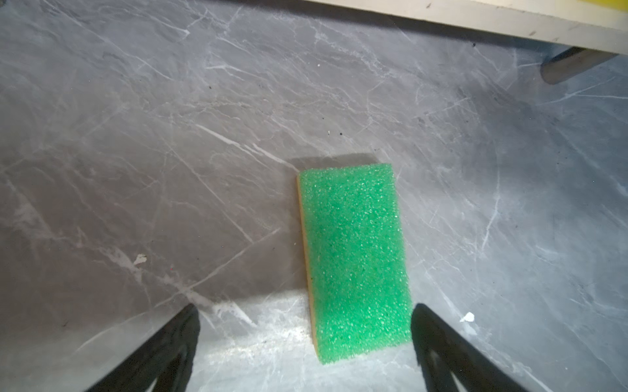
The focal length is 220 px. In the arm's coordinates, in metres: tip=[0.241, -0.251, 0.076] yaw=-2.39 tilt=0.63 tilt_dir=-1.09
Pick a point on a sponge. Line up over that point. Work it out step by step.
Sponge: at (355, 261)
Where the gripper would land: (286, 280)
Offset right in the image ≈ 0.043 m
Offset up in the image ≈ 0.014 m
Image right, in the arm's axes = (cos(yaw), sin(yaw)) = (cos(-2.39), sin(-2.39)) = (-0.731, -0.683)
Image up, in the arm's axes = (-sin(yaw), cos(yaw)) = (0.683, -0.731)
Move = offset right × image right + offset up × image up = 0.043 × (-0.731, -0.683) + 0.014 × (0.683, -0.731) = (-0.022, -0.040) m
Target = tip + move = (0.241, -0.251) + (-0.022, -0.040) = (0.219, -0.291) m
Length of the move = √((-0.022)² + (-0.040)²) = 0.046 m
Lined up before moving (within 0.02 m)? 0.046 ≥ 0.02, so no
